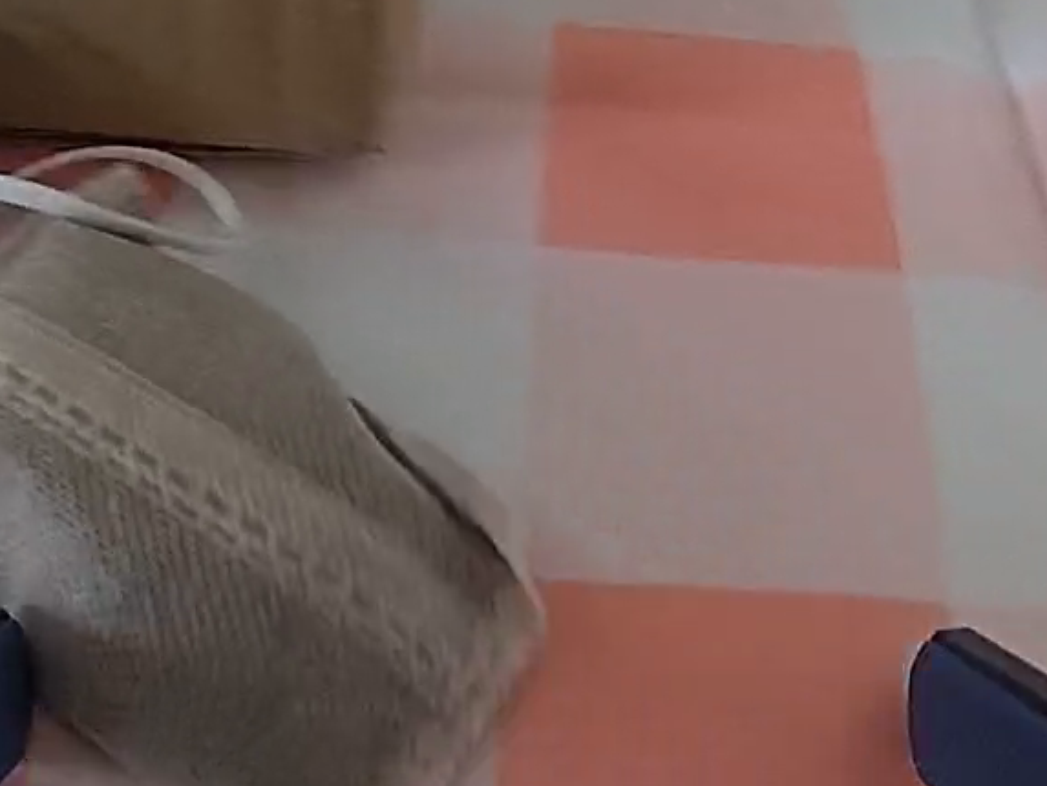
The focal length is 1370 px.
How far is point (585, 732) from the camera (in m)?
0.149
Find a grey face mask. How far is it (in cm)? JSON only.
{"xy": [273, 600], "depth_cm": 13.8}
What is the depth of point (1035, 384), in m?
0.188
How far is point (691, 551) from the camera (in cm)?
16.6
